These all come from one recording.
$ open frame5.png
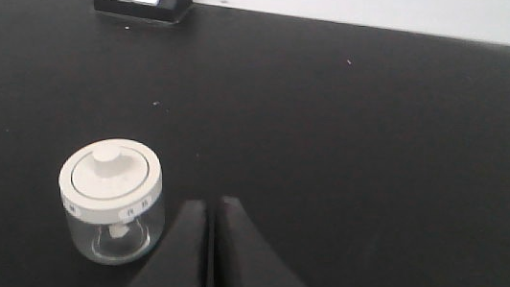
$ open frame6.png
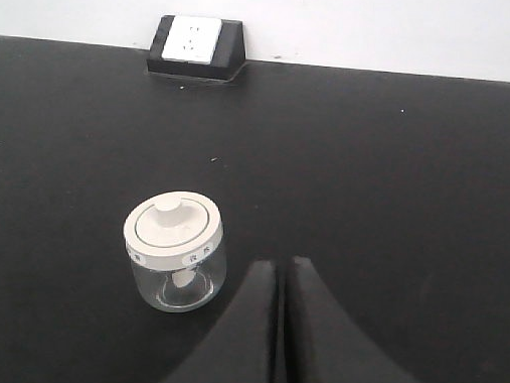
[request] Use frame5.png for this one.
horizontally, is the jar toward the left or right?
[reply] left
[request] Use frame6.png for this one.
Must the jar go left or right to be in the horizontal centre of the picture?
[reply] right
